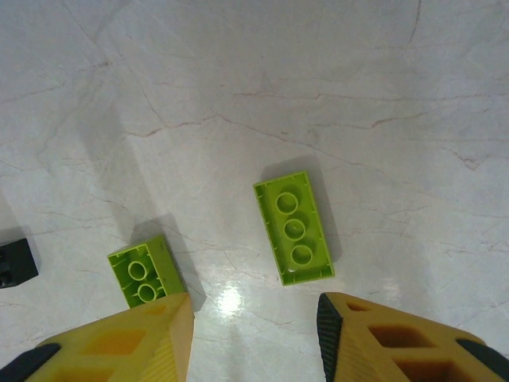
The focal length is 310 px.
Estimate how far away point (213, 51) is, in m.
0.186
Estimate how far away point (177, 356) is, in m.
0.076
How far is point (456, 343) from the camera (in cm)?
6.1
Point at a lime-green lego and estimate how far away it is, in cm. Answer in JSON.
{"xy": [285, 198], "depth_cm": 18.3}
